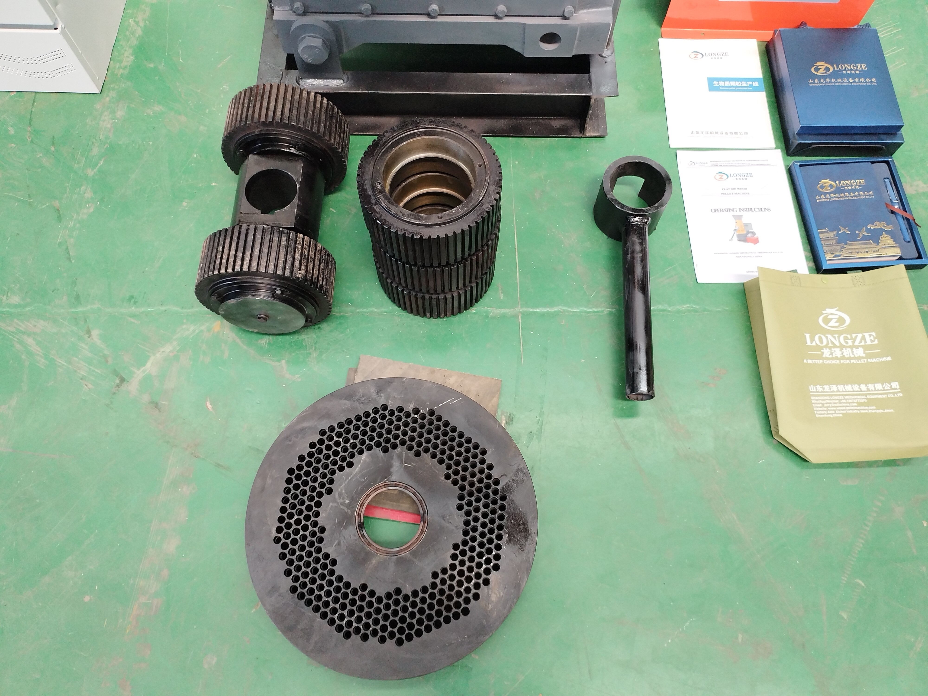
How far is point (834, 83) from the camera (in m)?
1.381
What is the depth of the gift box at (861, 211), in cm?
132.9
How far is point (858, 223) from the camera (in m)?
1.316
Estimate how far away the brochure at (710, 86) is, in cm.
146.2
